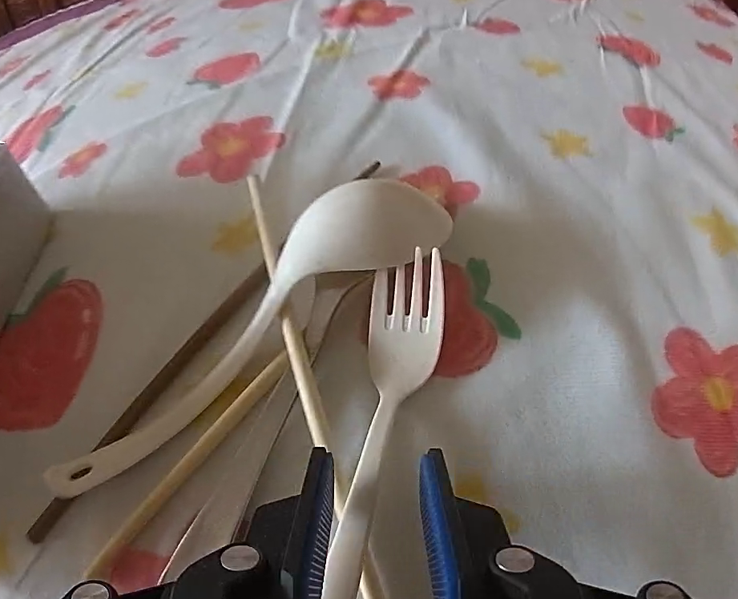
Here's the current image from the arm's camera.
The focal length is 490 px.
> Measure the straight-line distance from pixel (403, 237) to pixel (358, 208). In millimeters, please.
approx. 18 millimetres
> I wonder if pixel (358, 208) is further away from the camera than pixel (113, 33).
no
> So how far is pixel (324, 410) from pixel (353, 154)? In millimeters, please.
approx. 126 millimetres
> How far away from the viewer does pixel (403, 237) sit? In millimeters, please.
approx. 160 millimetres
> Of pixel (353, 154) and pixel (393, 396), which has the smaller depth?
pixel (393, 396)
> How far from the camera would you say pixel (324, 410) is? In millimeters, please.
approx. 153 millimetres
